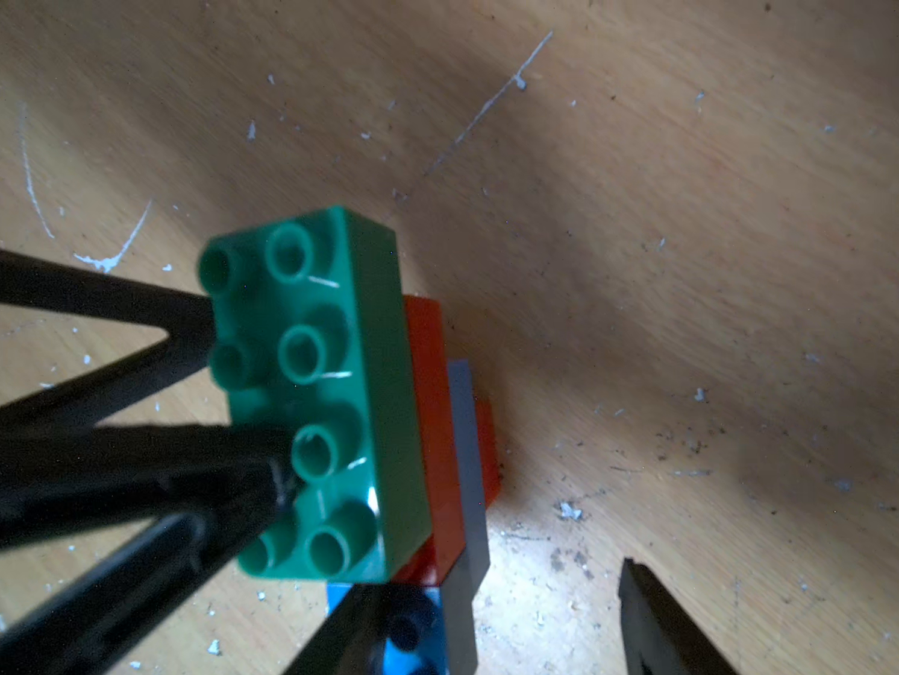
With pixel rows counted downward from the top edge, which has the smaller row number, the blue brick near [419, 631] or the green brick near [317, 387]?

the green brick

If each object's y is its pixel distance from the top edge of the image, which is farther from zero, the green brick near [317, 387] or the blue brick near [419, 631]?

the blue brick

